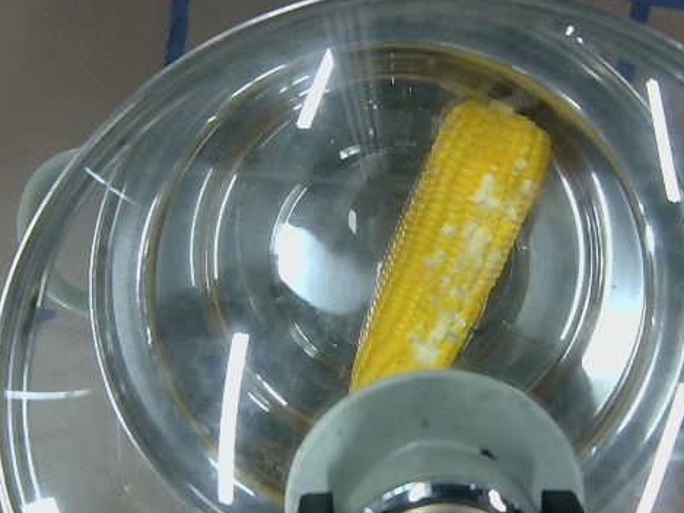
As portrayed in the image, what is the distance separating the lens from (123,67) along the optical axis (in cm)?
38.4

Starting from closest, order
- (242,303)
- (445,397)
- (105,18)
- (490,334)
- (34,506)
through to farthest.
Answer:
(445,397)
(34,506)
(242,303)
(490,334)
(105,18)

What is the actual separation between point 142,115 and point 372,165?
151 mm

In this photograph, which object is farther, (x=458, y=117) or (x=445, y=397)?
(x=458, y=117)

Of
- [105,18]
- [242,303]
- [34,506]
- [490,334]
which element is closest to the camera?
[34,506]

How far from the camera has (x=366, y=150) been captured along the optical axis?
0.33 m

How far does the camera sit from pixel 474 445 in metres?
0.16

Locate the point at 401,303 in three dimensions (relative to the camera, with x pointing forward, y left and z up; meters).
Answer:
(0.302, -0.027, -0.021)

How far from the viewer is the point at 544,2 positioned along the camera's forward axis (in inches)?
7.99

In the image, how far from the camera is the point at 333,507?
5.81 inches

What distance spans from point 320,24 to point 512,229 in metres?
0.13

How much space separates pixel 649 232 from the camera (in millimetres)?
263

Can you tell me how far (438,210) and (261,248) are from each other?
0.09 metres

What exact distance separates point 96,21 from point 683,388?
0.35 m

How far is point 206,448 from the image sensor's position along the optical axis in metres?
0.28

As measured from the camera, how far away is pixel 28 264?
0.650ft

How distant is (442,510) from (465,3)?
0.15 meters

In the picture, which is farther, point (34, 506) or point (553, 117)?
point (553, 117)

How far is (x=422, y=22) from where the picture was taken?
0.22m

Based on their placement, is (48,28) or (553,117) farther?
(48,28)

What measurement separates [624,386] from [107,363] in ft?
0.68

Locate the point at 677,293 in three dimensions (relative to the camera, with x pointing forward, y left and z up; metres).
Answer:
(0.262, -0.135, -0.015)

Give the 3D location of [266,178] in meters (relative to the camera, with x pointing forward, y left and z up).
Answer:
(0.311, 0.034, 0.035)
